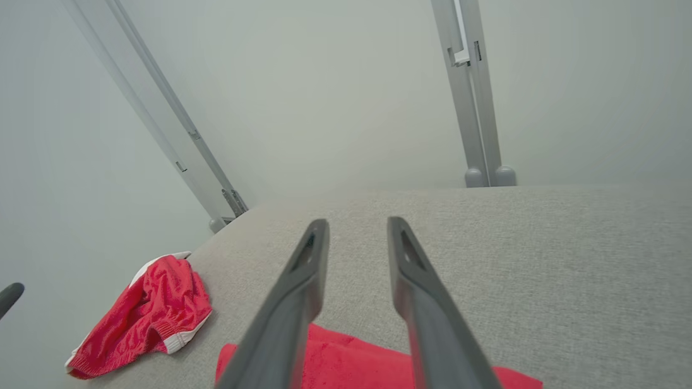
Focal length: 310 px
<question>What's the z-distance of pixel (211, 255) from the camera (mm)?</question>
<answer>541 mm.</answer>
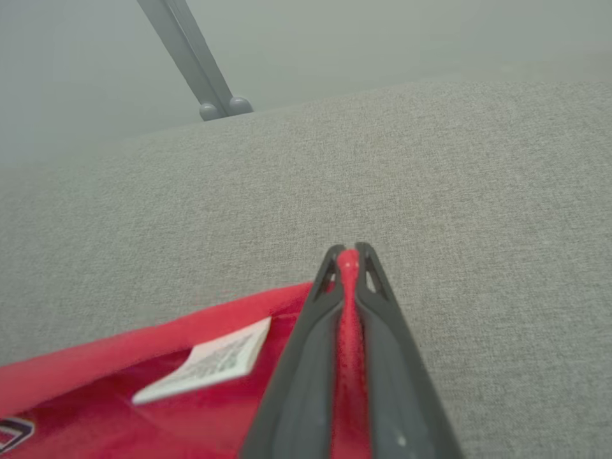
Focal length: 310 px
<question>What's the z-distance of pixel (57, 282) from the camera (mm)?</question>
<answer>246 mm.</answer>
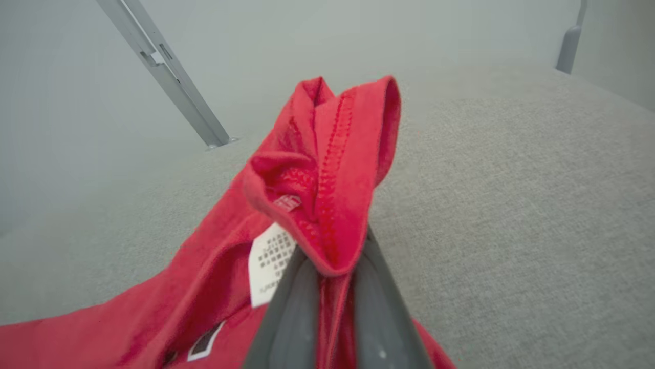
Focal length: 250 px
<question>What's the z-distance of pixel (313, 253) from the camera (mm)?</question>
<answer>77 mm.</answer>
